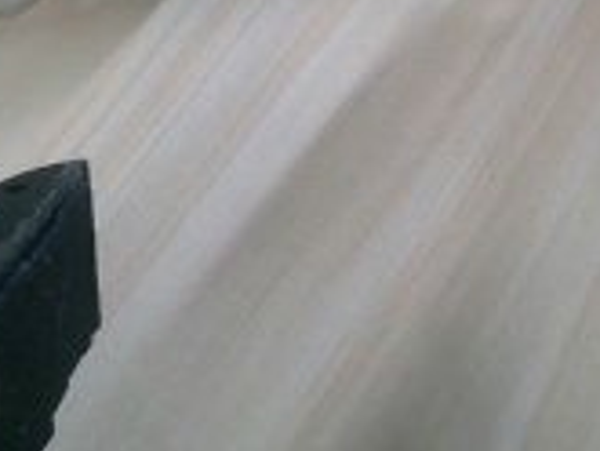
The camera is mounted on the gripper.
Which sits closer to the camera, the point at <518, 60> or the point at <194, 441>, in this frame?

the point at <194, 441>

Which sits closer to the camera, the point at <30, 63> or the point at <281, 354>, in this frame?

the point at <281, 354>

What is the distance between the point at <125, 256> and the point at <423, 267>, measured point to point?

6.4 cm

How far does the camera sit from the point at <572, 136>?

18.3 cm

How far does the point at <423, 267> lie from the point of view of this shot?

16.9 cm

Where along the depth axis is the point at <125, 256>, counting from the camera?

17.2 cm

